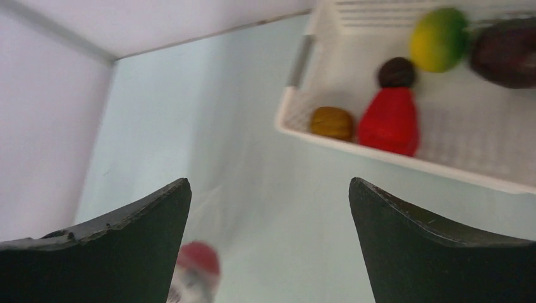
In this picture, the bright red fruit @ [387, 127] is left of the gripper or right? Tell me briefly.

Right, judging by the image.

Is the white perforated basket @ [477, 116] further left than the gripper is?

Nope.

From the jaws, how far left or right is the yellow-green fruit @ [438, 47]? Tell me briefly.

19.6 centimeters to the right or so.

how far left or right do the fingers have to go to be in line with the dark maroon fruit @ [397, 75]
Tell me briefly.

Approximately 16.3 centimeters to the right.

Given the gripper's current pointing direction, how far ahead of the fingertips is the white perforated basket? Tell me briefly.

Roughly 16.3 centimeters ahead of the tips.

